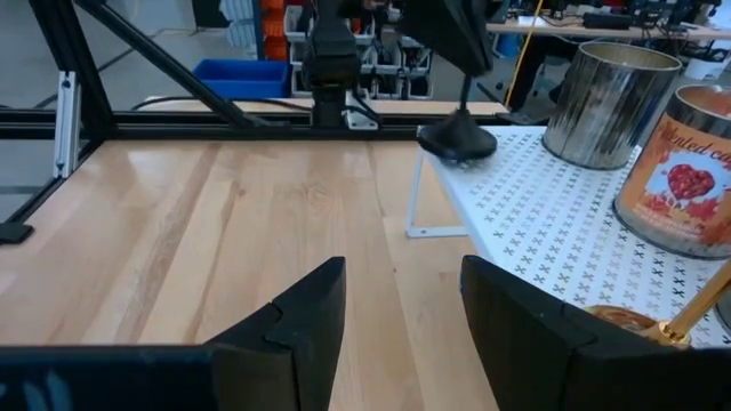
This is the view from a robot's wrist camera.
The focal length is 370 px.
Q1. to point at the gold stemmed holder near column 664, row 331 how must the gripper move in left right and up down
A rough figure will do.
A1. Right 11 cm, down 5 cm

Q2. What depth would a depth sensor at the camera report for the gold stemmed holder near column 664, row 331? A rough figure will do.
A2. 15 cm

